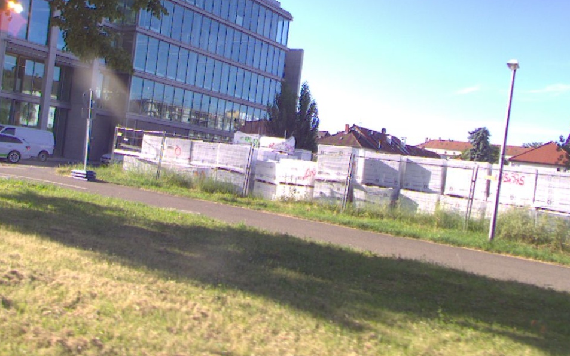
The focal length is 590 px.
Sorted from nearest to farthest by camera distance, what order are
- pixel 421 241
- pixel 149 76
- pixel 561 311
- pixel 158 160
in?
pixel 561 311, pixel 421 241, pixel 158 160, pixel 149 76

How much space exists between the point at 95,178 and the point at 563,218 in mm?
14186

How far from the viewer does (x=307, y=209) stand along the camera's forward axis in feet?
58.0

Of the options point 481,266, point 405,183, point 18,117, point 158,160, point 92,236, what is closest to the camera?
point 92,236

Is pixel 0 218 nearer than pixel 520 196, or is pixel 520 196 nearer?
pixel 0 218

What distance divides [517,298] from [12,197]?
382 inches

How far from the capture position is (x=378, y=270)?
379 inches

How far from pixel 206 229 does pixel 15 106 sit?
3654 cm

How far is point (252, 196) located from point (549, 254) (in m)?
8.89

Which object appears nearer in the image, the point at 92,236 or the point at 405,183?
the point at 92,236

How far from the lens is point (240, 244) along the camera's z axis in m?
10.1

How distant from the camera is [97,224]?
10019 millimetres

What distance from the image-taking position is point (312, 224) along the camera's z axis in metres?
15.4

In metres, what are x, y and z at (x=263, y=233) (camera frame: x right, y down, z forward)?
(-0.46, 1.08, 11.94)

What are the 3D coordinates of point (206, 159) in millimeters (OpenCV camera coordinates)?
(-2931, -676, 21652)

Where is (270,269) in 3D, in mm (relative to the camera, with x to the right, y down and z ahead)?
(-224, 1251, 8402)

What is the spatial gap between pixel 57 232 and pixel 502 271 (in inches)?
323

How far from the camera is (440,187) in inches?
721

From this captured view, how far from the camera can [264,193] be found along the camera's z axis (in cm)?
2087

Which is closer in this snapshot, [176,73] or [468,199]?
[468,199]

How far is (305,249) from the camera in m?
10.4

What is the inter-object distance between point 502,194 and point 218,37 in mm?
42996

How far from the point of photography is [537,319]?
7502 mm
